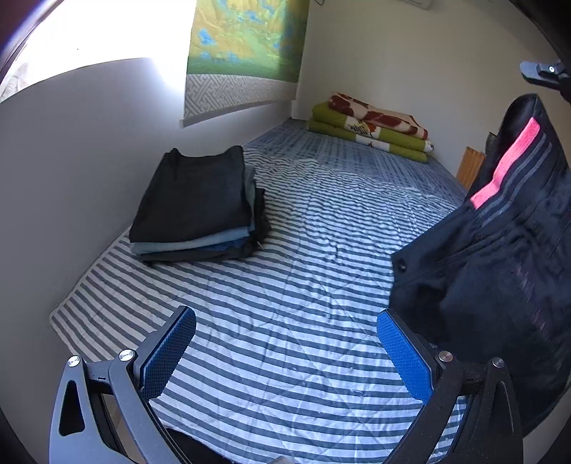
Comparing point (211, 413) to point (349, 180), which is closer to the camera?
point (211, 413)

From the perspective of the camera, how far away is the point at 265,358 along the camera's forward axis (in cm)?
31.2

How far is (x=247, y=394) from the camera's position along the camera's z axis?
0.865 ft

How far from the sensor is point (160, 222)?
0.410 meters

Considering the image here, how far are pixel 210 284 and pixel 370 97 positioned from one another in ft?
6.571

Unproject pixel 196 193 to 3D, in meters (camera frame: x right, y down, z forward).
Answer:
(-0.203, -0.109, 0.455)

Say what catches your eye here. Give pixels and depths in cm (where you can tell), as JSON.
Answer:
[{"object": "striped bed", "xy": [286, 250], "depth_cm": 50.6}, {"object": "striped bedspread", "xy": [303, 268], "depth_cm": 46.9}, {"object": "black pants", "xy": [500, 250]}]

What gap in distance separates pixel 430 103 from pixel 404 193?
136.7 centimetres

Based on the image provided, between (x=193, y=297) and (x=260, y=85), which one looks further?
(x=260, y=85)

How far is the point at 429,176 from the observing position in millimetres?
1143

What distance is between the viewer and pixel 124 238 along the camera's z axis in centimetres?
47.1

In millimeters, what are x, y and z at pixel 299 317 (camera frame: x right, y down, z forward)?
(23, 136, 379)

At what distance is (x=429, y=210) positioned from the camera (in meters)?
0.762

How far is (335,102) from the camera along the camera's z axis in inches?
53.18

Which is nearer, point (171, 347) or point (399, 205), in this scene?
point (171, 347)

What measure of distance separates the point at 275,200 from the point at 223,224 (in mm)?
293

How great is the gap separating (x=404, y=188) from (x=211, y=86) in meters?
0.914

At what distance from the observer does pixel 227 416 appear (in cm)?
22.9
